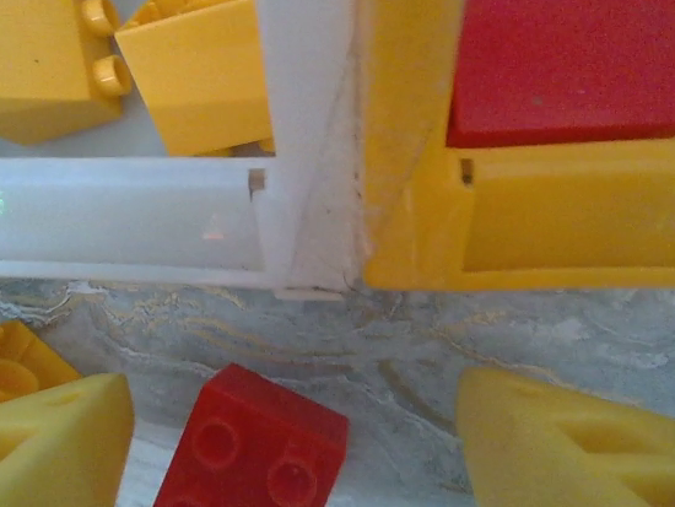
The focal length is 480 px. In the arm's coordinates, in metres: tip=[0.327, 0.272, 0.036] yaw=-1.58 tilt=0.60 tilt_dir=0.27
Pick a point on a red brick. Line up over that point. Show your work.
Red brick: at (264, 440)
Spot straight below the gripper: (305, 379)
Gap right in the image ≈ -0.006 m
Gap up in the image ≈ -0.008 m
Image right, in the arm's axes = (cos(yaw), sin(yaw)) = (cos(-1.58), sin(-1.58)) = (-0.009, -1.000)
Image up, in the arm's axes = (-sin(yaw), cos(yaw)) = (1.000, -0.009)
Move = gap right · image right + gap up · image up = -0.006 · (-0.009, -1.000) + (-0.008) · (1.000, -0.009) = (-0.008, 0.006) m
Target = tip + move = (0.327, 0.272) + (-0.008, 0.006) = (0.319, 0.278) m
Length of the move = √((-0.008)² + 0.006²) = 0.010 m
Lined up before moving (within 0.02 m)? 0.010 < 0.02, so yes
